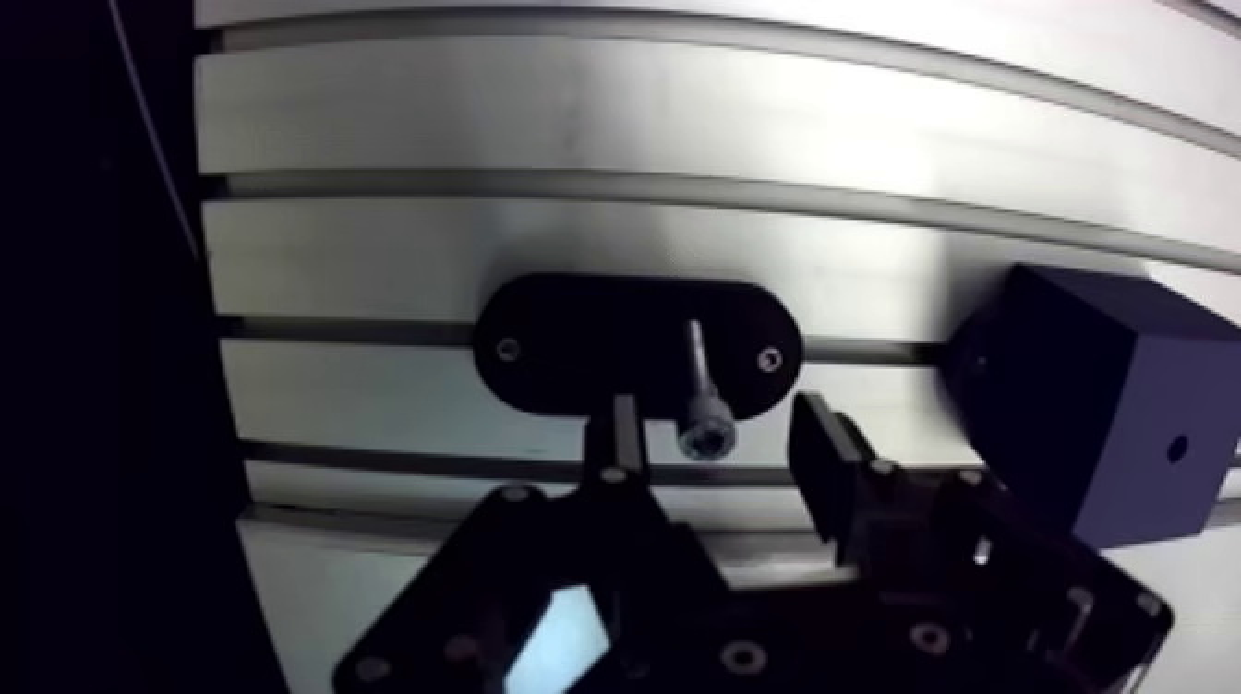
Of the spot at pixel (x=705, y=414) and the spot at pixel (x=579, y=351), the spot at pixel (x=579, y=351) is lower.
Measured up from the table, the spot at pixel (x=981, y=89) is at 0.0 inches.
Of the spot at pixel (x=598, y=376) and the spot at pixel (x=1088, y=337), the spot at pixel (x=598, y=376) is lower.
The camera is 8.4 inches above the table.
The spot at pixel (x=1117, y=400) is 2.7 inches above the table.
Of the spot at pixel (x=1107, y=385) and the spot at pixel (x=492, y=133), the spot at pixel (x=492, y=133) is lower.
